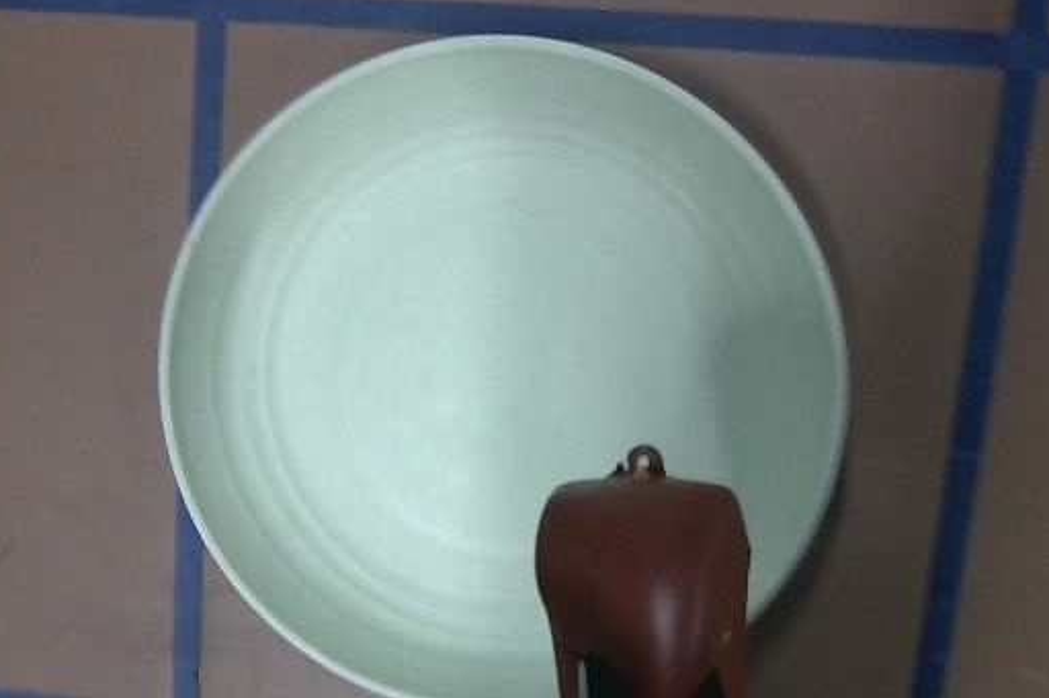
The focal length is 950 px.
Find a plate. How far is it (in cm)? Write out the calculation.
Pixel: (496, 260)
Edges: (193, 515), (804, 219)
Apparent size = sqrt((804 - 193)^2 + (515 - 219)^2) = 679 px
Actual size ≈ 19.4 cm
Distance = focal length * actual size / apparent size = 950 * 19.4 / 679 = 27.1 cm
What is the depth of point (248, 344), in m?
0.29
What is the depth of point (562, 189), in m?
0.28
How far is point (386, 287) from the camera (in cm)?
28.5
